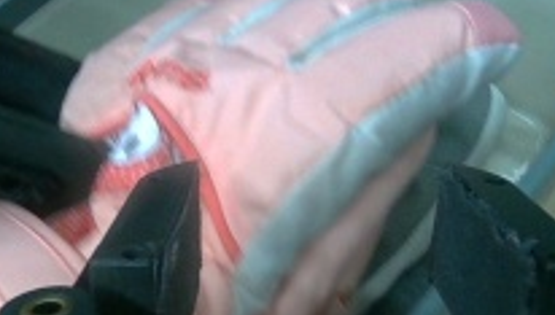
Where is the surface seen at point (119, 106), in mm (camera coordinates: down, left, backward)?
(-13, 42, -155)

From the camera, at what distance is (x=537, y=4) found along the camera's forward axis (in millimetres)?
201

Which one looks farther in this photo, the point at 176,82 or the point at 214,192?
the point at 176,82

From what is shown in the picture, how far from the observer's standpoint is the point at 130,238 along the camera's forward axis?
2.98 inches

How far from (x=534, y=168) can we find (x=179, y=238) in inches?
3.45

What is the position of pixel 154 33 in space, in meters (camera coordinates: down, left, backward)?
(-0.035, 0.035, -0.169)

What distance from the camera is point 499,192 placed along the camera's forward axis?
0.295 feet

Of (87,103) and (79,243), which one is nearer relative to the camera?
(79,243)

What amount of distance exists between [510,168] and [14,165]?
0.587 feet

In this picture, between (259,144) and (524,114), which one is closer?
(259,144)

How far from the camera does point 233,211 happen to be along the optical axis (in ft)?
0.389

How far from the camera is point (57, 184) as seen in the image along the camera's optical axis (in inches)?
5.29

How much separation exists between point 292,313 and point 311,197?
29 millimetres

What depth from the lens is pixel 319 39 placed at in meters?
0.151

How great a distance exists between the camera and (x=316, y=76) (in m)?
0.141

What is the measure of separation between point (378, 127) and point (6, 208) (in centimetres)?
8.8

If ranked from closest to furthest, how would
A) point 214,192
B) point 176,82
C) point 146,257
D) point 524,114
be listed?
point 146,257
point 214,192
point 176,82
point 524,114

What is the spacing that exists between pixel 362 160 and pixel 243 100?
0.104 ft

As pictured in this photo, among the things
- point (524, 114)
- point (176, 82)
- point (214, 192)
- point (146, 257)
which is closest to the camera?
point (146, 257)

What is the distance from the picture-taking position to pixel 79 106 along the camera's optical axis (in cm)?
16.6

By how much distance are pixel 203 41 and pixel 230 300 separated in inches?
2.84

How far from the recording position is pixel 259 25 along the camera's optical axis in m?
0.156

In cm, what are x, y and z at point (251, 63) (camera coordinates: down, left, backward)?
(-2.2, 0.6, -14.1)
